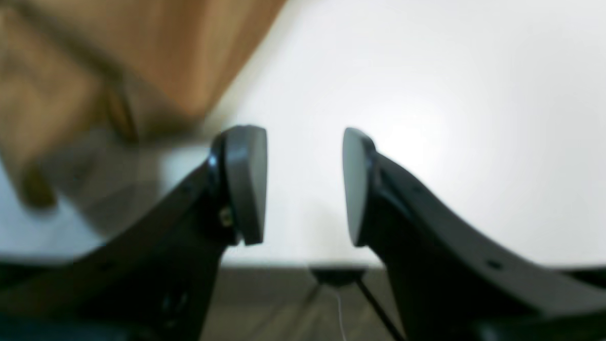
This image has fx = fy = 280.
| range the surface at (278, 30) to the surface at (459, 32) (inches) | 4.5 |
| further back: the surface at (278, 30) or the surface at (551, 188) | surface at (551, 188) |
| the surface at (65, 122)-to-surface at (459, 32) depth gap (inches) | 1.6 |
| distance from camera to the surface at (92, 200) (inches) | 5.8 |
